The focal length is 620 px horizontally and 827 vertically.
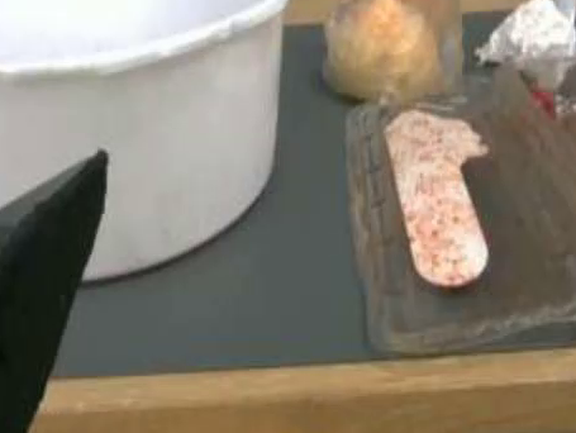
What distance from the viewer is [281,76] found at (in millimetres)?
499

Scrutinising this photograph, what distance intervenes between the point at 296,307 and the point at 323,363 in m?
0.033

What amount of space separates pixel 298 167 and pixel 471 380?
0.168 meters

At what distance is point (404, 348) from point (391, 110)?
18.4 centimetres

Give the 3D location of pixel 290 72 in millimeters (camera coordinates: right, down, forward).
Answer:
(2, -90, 506)

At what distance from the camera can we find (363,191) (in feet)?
1.161

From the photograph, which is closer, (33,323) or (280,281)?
(33,323)

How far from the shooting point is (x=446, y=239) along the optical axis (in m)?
0.304

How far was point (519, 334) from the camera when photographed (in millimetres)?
262

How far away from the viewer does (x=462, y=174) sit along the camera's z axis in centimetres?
34.1

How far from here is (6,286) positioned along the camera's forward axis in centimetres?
8.9

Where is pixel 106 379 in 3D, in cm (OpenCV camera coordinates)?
(-7.6, 5.1, 26.4)

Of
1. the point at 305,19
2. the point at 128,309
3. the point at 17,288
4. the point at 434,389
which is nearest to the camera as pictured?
the point at 17,288

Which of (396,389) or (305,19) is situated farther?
(305,19)

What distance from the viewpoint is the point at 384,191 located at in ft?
1.152

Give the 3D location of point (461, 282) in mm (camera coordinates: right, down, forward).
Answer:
(80, 23, 283)

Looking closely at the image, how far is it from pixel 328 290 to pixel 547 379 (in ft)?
0.331

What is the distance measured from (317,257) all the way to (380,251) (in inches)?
1.27

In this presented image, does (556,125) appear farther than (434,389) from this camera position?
Yes

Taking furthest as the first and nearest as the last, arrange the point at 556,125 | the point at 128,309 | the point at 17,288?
the point at 556,125
the point at 128,309
the point at 17,288

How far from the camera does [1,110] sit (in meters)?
0.259

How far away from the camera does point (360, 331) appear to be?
0.273 metres

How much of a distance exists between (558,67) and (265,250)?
0.240 metres
